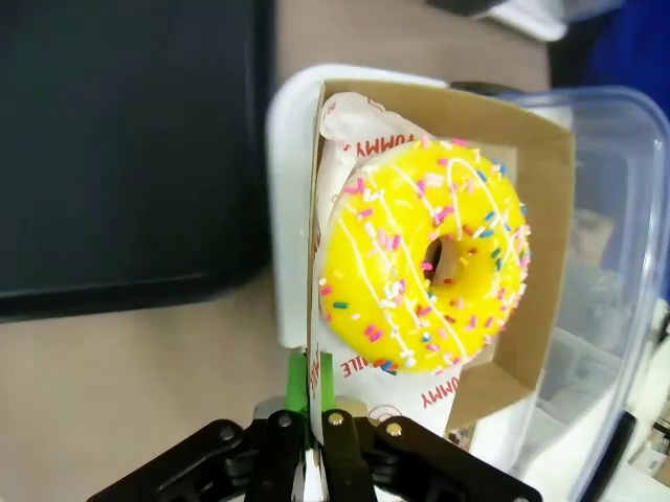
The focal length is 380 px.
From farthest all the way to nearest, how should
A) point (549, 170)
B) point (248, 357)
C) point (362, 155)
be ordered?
1. point (248, 357)
2. point (549, 170)
3. point (362, 155)

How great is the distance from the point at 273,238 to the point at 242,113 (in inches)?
3.23

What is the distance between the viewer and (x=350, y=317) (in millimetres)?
117

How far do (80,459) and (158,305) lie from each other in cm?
16.1

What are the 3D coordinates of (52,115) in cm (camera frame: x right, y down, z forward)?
(-17.2, -8.7, 17.2)

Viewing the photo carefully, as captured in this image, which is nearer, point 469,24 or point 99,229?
point 99,229

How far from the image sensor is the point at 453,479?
7.8 cm

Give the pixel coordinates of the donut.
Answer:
[424,256]

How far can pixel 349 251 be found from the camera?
4.34 inches

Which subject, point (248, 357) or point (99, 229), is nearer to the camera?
point (99, 229)

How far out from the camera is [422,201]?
112 mm

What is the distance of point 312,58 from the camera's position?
0.232 metres

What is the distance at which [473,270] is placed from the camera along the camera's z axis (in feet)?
0.422

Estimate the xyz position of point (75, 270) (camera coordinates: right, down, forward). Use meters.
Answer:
(-0.163, 0.007, 0.199)

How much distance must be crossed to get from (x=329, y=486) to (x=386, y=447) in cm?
2.4

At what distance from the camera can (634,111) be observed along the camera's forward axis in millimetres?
140

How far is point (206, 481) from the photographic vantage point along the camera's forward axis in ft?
0.272

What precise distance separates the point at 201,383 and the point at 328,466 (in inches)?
7.85
